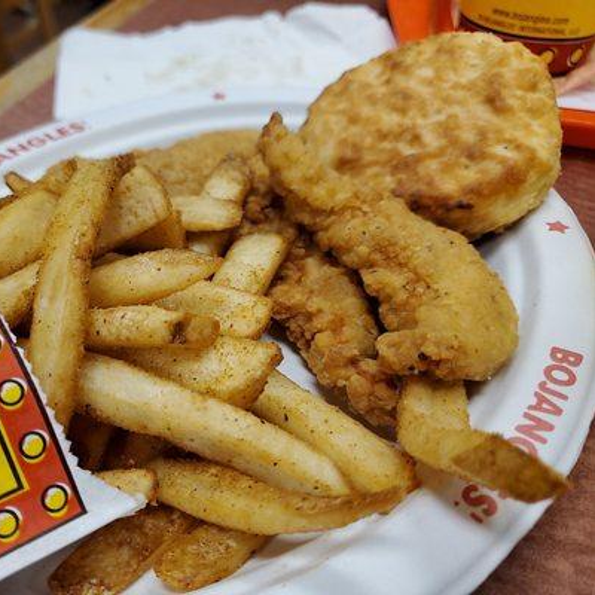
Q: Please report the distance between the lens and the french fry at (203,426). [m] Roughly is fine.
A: 0.33
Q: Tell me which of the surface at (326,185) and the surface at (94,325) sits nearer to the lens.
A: surface at (94,325)
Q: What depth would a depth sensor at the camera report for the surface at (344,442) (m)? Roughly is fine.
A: 0.34
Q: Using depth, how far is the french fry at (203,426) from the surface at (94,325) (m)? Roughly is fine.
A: 0.05
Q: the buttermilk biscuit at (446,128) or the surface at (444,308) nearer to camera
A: surface at (444,308)
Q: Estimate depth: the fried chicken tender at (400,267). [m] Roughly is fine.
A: 0.38
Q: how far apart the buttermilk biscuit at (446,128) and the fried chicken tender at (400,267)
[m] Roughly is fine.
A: 0.06
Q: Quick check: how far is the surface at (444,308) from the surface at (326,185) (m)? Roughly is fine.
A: 0.07
